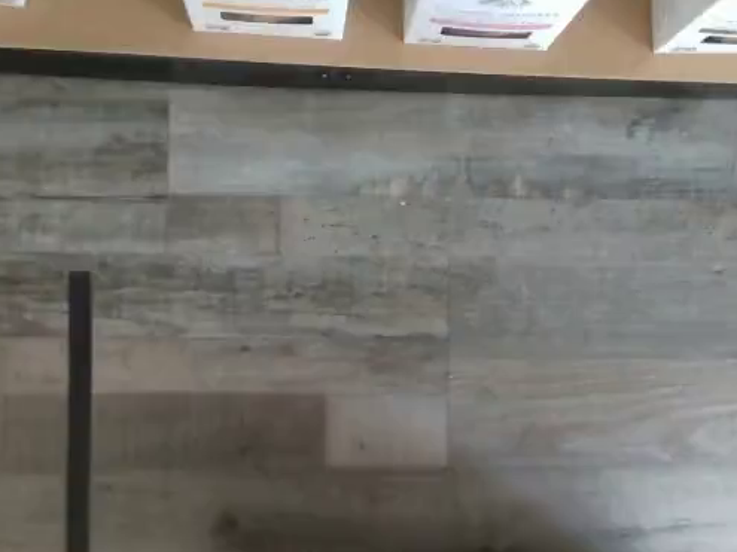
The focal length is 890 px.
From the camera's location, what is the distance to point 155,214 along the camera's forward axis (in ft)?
2.571

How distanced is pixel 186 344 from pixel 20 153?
21.6 centimetres

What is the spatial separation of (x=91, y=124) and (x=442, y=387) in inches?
15.03

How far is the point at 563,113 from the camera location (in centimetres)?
81.8

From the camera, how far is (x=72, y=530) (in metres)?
0.759

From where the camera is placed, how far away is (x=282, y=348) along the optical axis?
0.782 meters

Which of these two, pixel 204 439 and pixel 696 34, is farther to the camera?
pixel 204 439

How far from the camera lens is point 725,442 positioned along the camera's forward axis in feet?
2.632

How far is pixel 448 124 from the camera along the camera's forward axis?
2.655 feet

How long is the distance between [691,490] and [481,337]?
0.758 feet

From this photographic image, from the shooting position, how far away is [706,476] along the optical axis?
2.618ft

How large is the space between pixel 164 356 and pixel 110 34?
267 mm

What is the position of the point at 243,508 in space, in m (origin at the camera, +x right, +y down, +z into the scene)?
(-0.107, 0.199, 0.770)

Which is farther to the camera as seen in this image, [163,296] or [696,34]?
[163,296]

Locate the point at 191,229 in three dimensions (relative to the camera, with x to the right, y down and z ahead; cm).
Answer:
(-15.4, -4.0, 78.5)

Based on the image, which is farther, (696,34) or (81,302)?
(81,302)

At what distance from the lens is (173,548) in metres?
0.763

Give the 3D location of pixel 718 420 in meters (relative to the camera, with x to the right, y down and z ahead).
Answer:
(0.314, 0.129, 0.804)

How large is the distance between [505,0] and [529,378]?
330mm

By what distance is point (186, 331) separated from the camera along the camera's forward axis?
77.8 cm

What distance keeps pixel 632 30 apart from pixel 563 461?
1.228 feet
